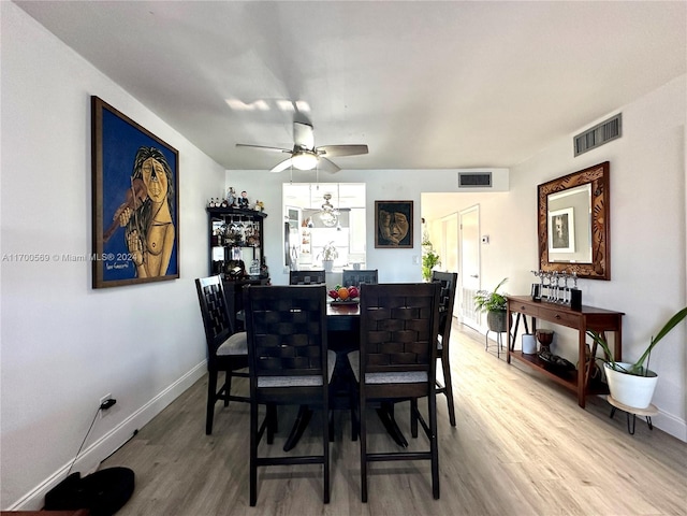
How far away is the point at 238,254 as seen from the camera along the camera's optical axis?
3840mm

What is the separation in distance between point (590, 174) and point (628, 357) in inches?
66.7

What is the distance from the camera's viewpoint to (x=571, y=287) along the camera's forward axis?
3.04 meters

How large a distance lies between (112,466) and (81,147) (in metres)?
2.05

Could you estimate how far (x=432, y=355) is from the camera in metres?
1.57

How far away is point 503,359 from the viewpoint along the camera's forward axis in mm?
3625

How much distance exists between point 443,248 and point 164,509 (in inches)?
241

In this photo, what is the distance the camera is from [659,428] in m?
2.15

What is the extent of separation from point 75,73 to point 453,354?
4516 mm

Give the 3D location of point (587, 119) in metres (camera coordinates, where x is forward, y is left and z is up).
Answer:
(2.65, -2.30, 1.30)

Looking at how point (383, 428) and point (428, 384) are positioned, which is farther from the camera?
point (383, 428)

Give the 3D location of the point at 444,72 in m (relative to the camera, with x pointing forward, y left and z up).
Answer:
(1.92, -0.69, 1.26)

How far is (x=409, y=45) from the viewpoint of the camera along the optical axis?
1.67 m

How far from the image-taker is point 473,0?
1367mm

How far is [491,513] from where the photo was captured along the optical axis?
1.46 metres

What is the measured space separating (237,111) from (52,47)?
111 cm

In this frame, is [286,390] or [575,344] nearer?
[286,390]

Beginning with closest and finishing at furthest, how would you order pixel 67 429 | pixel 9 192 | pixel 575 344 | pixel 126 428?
pixel 9 192, pixel 67 429, pixel 126 428, pixel 575 344

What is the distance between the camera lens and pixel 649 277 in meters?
2.26

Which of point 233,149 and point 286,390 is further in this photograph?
point 233,149

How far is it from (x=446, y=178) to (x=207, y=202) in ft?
11.1

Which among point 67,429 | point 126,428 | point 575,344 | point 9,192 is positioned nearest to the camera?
point 9,192

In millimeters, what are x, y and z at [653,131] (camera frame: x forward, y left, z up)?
(2229, -2454, 999)
